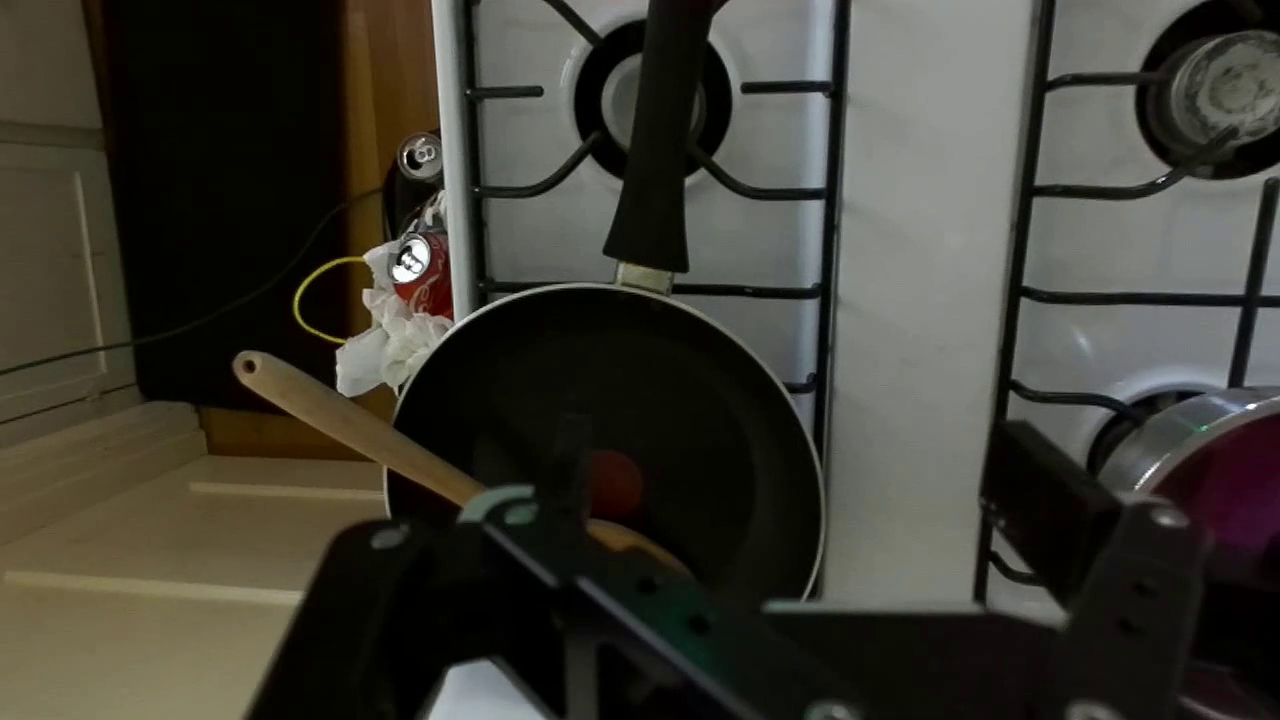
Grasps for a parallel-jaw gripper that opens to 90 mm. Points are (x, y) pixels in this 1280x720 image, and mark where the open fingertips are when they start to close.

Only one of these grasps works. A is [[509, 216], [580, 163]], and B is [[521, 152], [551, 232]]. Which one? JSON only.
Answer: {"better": "B", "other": "finger_hits_object"}

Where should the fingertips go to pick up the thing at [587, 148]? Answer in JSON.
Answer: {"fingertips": [[542, 167], [559, 211]]}

